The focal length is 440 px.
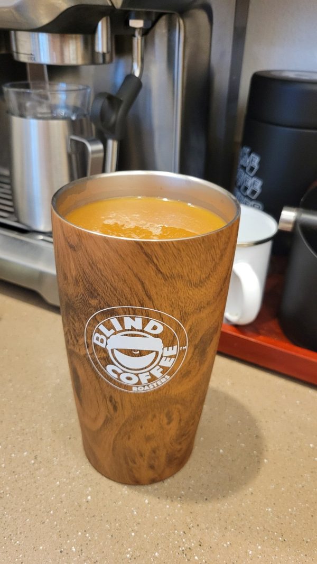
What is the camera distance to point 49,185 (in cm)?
52

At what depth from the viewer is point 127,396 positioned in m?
0.29

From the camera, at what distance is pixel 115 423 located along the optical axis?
311 millimetres

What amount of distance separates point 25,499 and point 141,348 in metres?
0.17

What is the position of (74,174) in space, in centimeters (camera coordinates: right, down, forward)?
(-10, -13, 53)

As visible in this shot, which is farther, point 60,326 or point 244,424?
point 60,326

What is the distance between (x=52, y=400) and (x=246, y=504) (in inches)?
7.8

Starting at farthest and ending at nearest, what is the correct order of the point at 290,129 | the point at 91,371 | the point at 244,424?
the point at 290,129 → the point at 244,424 → the point at 91,371

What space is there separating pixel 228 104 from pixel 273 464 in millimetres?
462

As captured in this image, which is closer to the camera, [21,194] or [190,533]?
[190,533]

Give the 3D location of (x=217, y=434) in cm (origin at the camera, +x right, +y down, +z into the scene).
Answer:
(5, 14, 39)

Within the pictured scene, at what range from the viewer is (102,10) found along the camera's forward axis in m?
0.41

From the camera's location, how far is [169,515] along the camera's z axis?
324 millimetres

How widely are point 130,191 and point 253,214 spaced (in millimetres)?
239

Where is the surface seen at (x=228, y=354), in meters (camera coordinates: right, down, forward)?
(0.08, 0.08, 0.48)

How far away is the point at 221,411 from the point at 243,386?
42 millimetres

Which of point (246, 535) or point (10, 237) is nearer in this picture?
point (246, 535)

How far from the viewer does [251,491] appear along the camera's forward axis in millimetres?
345

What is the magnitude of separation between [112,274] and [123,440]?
0.47 feet

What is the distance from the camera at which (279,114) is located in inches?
19.9

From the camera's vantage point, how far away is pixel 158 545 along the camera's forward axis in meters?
0.31

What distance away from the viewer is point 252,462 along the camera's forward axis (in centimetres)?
37

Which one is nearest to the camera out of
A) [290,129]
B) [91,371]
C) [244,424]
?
[91,371]
